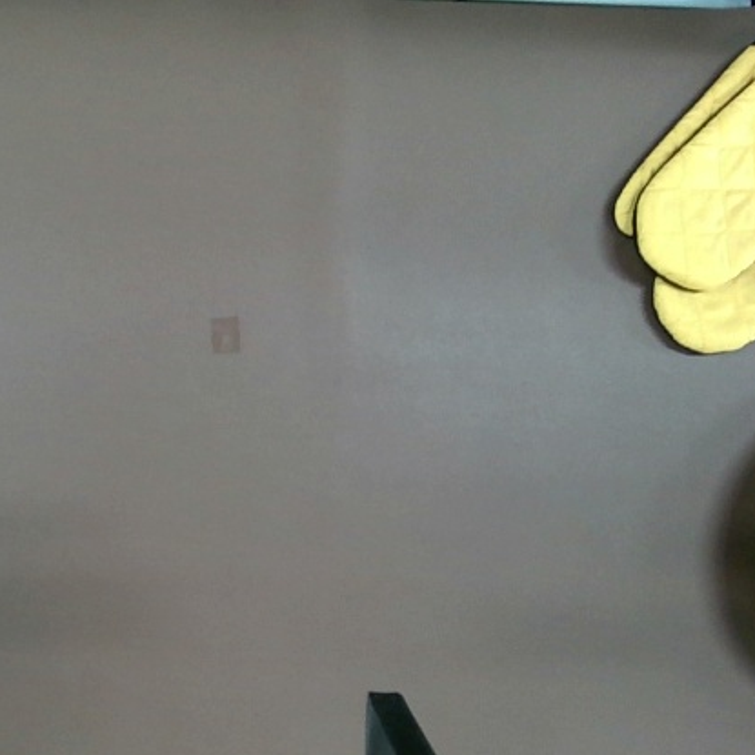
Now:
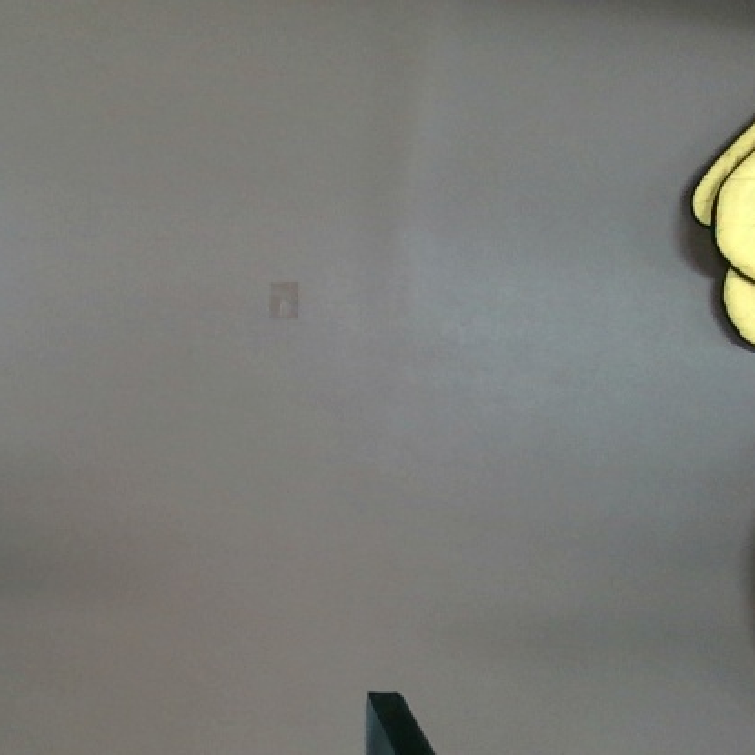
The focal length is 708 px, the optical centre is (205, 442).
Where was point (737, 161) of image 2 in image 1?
[652, 173]
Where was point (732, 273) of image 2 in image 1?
[659, 281]
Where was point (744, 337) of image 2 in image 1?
[678, 341]
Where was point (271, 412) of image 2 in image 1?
[221, 444]
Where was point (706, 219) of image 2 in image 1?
[628, 230]
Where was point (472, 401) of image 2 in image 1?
[418, 421]
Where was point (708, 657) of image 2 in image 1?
[676, 661]
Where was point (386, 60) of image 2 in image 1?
[307, 99]
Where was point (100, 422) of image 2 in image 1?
[54, 466]
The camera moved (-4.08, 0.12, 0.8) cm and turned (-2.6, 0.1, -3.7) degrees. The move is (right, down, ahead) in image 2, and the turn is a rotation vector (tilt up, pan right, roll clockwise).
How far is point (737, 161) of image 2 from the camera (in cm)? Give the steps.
In image 1: (652, 173)
Lens distortion: small
Without the rotation = (652, 173) rotated by (2.6, -0.1, 3.7) degrees = (676, 166)
Disparity in x = 676 - 737 = -61 px
Pixels from centre = 676 - 205 = 471 px
Depth = (focal length * move right - pixels from centre * move ahead) / disparity = (708 * (-4.08) - 471 * 0.8) / (-61) = (-2888.64 - 376.8) / (-61) = -3265.44 / (-61) = 53.5 cm
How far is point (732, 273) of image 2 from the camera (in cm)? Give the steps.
In image 1: (659, 281)
Lens distortion: small
Without the rotation = (659, 281) rotated by (2.6, -0.1, 3.7) degrees = (673, 277)
Disparity in x = 673 - 732 = -59 px
Pixels from centre = 673 - 205 = 468 px
Depth = (focal length * move right - pixels from centre * move ahead) / disparity = (708 * (-4.08) - 468 * 0.8) / (-59) = (-2888.64 - 374.4) / (-59) = -3263.04 / (-59) = 55.3 cm
